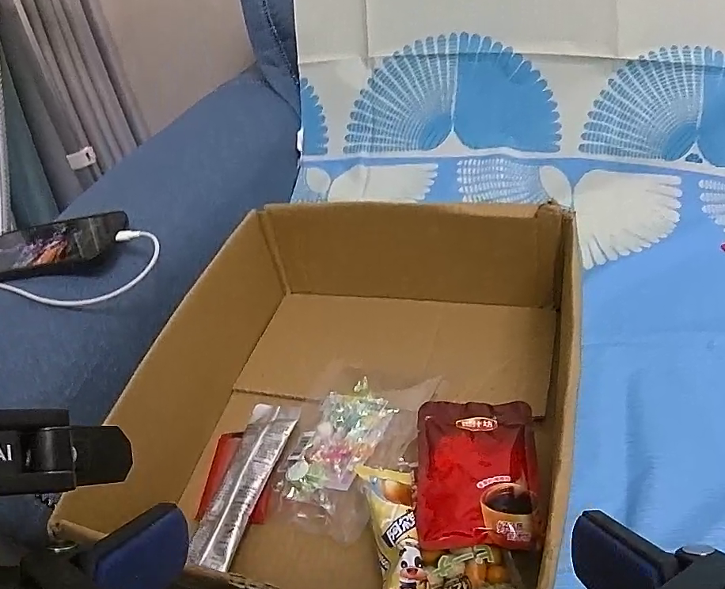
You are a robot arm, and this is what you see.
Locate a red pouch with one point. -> [478, 476]
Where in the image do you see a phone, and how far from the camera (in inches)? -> [51, 246], 19 inches
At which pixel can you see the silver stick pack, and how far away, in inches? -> [244, 484], 15 inches
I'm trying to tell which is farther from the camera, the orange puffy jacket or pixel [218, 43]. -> No orange puffy jacket in view.
